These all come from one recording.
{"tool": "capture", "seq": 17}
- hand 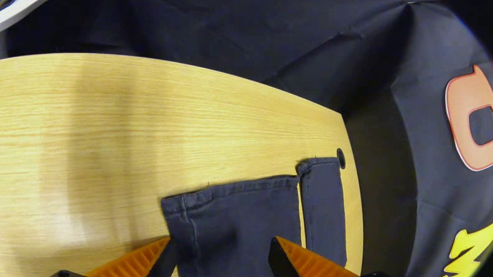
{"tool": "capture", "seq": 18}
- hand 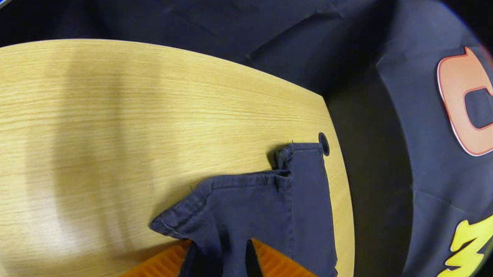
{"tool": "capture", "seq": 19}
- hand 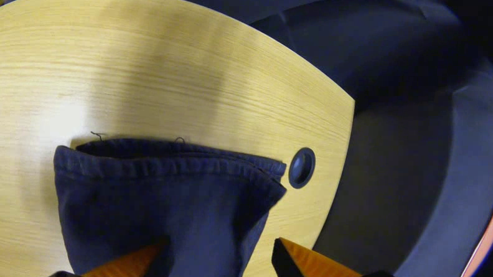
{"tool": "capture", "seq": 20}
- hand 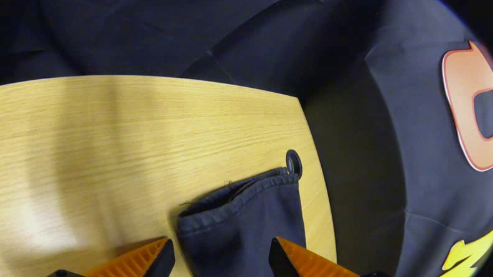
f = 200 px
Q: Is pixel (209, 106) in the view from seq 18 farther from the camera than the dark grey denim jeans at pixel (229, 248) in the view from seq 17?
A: yes
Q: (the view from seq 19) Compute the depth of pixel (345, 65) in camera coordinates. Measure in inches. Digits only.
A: 15.7
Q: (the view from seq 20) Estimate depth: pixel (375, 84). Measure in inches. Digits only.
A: 13.4
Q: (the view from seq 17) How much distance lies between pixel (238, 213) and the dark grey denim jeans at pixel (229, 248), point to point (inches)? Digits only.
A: 1.7
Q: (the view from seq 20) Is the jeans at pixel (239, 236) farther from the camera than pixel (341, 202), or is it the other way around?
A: pixel (341, 202)
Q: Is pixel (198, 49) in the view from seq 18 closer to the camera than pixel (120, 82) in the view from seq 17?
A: no
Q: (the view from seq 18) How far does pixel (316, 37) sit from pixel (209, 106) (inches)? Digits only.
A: 19.2
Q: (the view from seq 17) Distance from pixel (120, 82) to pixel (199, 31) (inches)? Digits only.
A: 18.5
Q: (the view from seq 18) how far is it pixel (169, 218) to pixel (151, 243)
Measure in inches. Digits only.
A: 1.1
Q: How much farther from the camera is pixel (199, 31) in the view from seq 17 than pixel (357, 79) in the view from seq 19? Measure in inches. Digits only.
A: 5.1
